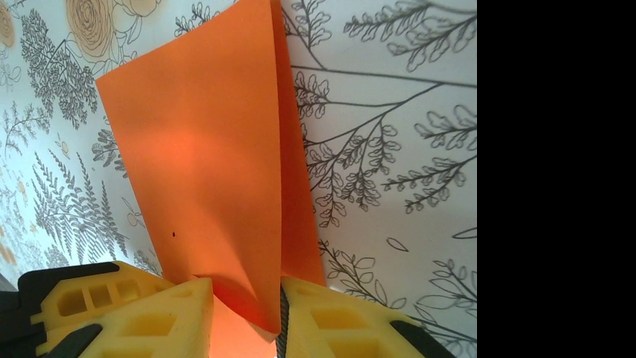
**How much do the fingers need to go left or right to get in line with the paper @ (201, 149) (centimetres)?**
left: 1.6 cm

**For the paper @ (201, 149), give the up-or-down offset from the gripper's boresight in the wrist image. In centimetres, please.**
up: 3.5 cm

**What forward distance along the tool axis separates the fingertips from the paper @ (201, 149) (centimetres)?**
3.4 cm

